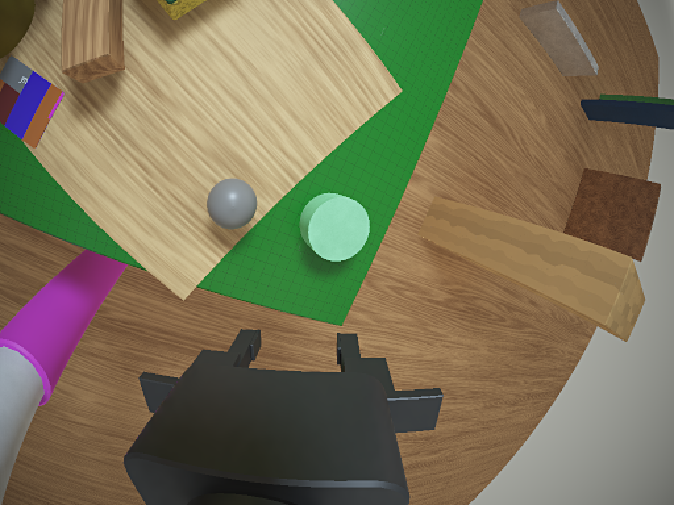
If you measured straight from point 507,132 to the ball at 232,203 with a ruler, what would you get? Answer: 164.5 centimetres.
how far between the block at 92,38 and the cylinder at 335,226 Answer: 24.4 centimetres.
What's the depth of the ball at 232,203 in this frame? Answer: 21.3 centimetres.
